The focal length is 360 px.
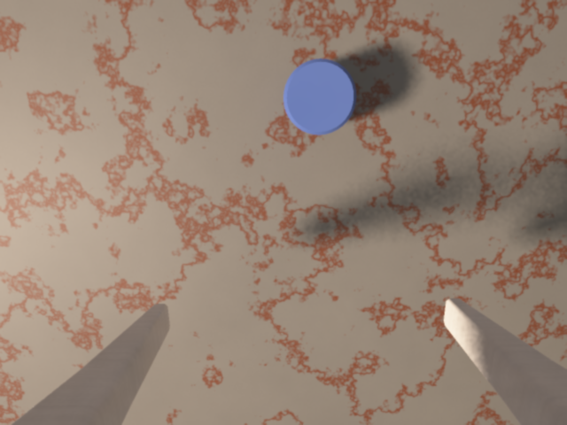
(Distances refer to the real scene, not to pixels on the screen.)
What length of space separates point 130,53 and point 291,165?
85 mm

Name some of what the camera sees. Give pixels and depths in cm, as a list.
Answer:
- cylinder [320, 96]: 13.2 cm

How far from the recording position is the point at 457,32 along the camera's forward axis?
15.4 cm

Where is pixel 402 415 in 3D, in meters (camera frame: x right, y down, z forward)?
(0.068, 0.117, 0.207)

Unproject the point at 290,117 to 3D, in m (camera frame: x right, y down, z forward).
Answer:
(0.002, -0.036, 0.135)

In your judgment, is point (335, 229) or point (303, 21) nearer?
point (303, 21)

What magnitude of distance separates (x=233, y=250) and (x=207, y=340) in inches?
2.15

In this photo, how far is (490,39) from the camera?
15.4 cm

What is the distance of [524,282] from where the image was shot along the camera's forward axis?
184 mm

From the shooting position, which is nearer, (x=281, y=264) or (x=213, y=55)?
(x=213, y=55)

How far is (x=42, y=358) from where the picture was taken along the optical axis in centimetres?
19.8

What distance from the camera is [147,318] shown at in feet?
0.393

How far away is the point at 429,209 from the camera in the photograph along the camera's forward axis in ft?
0.572

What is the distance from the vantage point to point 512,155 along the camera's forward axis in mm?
167

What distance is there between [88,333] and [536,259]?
23.6 cm

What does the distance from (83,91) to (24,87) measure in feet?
0.086

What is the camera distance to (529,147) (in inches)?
6.54
